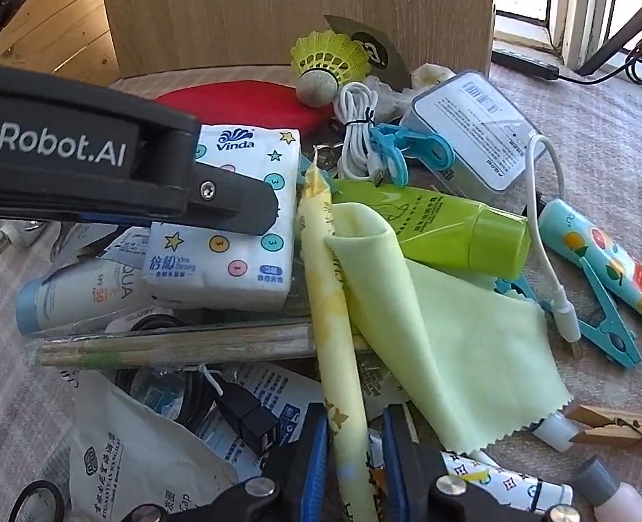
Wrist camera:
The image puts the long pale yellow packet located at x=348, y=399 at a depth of 10.7 cm.
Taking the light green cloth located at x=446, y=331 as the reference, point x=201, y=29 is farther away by 24.5 cm.
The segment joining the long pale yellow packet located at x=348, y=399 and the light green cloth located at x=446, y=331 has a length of 4.9 cm.
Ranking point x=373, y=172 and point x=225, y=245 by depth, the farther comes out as point x=373, y=172.
